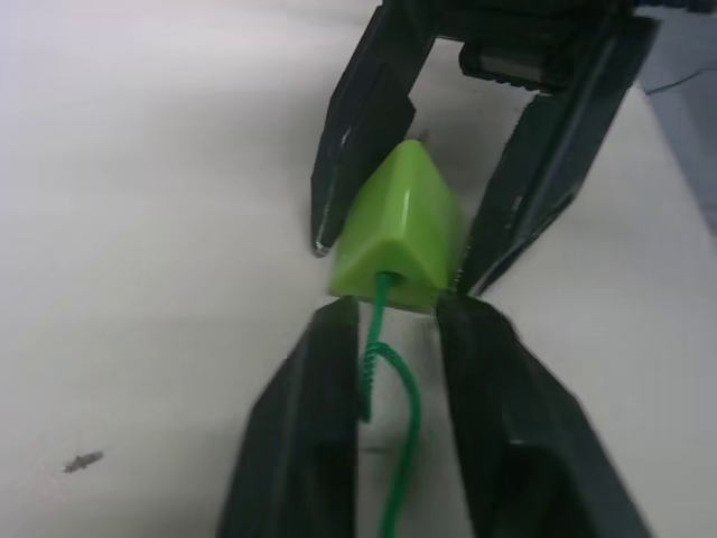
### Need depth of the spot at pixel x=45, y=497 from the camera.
3.5 inches

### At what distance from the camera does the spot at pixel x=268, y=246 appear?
4.9 inches

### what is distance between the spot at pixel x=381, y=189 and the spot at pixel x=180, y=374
2.5 inches

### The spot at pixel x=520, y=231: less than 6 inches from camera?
yep

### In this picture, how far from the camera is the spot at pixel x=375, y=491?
3.3 inches

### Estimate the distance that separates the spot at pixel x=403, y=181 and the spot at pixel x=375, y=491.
2.5 inches

